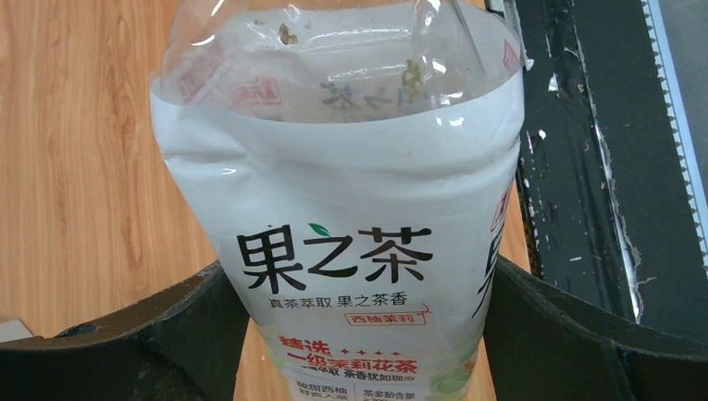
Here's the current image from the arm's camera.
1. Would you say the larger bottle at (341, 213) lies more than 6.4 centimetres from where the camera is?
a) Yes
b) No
a)
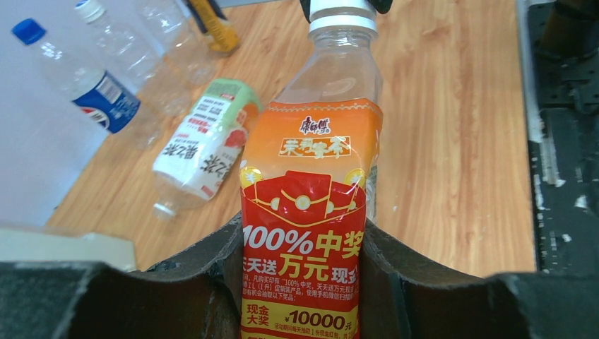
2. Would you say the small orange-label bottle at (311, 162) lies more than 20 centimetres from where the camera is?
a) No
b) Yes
a)
